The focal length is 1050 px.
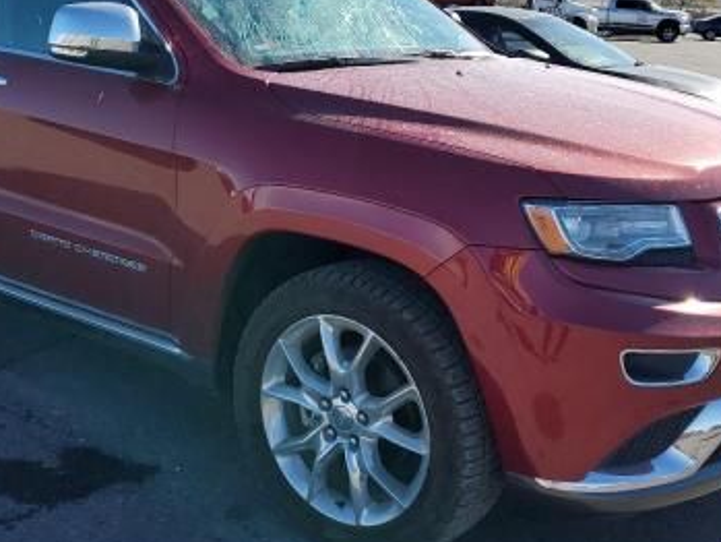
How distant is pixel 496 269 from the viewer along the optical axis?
2727 millimetres

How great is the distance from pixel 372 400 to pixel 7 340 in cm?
248

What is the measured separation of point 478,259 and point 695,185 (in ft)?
2.05

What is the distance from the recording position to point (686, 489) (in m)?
2.82

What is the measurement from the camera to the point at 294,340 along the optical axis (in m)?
3.18

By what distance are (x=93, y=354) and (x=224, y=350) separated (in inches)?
59.2

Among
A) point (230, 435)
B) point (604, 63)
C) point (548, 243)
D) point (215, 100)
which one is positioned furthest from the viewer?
point (604, 63)

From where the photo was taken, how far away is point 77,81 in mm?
3634

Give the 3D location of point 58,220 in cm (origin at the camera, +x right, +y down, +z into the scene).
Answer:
(-109, -18, 374)

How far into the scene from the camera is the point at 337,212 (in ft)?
9.71

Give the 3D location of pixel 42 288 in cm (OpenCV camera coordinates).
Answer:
(-121, 7, 391)

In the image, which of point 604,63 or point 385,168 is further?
point 604,63

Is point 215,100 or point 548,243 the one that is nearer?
point 548,243

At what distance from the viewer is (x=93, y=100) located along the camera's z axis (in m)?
3.57

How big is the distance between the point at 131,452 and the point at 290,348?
3.20 feet

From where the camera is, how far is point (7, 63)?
3.90m

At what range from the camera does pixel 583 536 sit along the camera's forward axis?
3454 mm

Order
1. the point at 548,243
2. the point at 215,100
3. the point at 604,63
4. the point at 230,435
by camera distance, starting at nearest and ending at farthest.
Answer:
the point at 548,243
the point at 215,100
the point at 230,435
the point at 604,63

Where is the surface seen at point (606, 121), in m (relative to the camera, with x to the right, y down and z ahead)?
(0.73, -0.45, 3.20)

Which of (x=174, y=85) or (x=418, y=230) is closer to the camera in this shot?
(x=418, y=230)

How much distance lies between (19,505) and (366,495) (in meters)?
1.15

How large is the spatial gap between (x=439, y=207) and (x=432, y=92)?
0.63m

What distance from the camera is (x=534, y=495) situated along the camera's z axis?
112 inches
